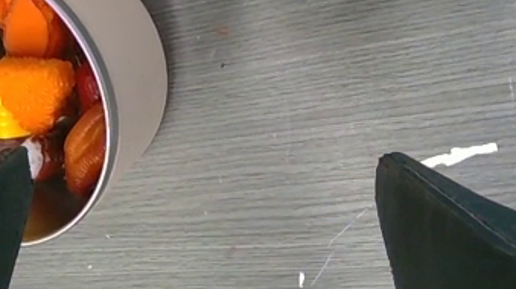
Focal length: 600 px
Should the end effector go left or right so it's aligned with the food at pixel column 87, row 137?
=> From what I can see, left.
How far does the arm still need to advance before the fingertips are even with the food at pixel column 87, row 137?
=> Looks like 5.3 cm.
